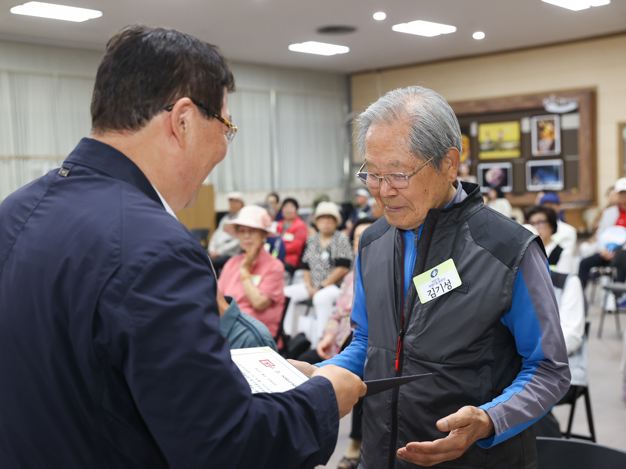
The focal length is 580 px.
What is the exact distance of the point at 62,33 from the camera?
30.0ft

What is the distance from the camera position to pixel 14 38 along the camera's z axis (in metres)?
9.15

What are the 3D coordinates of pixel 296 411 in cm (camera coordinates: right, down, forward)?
(-2, 26, 83)

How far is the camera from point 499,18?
8.83 m

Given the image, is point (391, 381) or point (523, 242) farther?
point (523, 242)

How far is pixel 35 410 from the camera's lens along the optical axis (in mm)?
779

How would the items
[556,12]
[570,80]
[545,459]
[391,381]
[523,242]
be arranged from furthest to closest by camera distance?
[570,80]
[556,12]
[545,459]
[523,242]
[391,381]

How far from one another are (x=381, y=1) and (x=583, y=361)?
19.5 feet

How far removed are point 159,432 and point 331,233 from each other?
17.1ft

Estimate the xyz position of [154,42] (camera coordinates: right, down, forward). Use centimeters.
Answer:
(-24, -29, 86)

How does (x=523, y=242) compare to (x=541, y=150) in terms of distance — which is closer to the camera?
(x=523, y=242)

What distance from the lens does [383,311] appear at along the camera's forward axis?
1.45m

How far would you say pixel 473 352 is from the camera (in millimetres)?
1311

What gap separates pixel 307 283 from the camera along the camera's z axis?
5730 mm

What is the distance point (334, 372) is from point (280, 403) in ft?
0.46

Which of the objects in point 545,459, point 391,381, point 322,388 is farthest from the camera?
point 545,459

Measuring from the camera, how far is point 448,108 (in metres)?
1.42

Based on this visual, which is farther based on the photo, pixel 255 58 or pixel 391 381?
pixel 255 58

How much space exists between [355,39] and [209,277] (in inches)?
393

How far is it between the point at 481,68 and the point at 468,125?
1136mm

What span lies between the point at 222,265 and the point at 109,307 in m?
6.47

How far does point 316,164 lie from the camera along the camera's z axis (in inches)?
527

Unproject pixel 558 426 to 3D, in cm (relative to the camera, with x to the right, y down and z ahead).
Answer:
(111, 87, 263)
